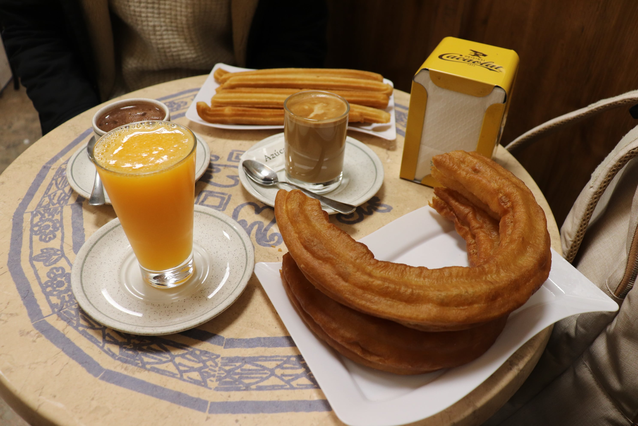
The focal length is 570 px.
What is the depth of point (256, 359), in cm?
41.2
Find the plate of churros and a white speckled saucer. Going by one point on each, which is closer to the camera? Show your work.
Plate of churros: pixel (277, 84), depth: about 66.3 cm
White speckled saucer: pixel (155, 305), depth: about 43.1 cm
Comparison: 43.1 < 66.3
Answer: white speckled saucer
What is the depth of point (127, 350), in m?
0.410
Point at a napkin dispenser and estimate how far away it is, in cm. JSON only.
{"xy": [457, 103], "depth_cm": 51.3}
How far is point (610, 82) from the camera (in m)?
0.716
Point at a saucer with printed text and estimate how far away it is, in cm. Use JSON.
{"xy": [351, 181], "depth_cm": 56.3}
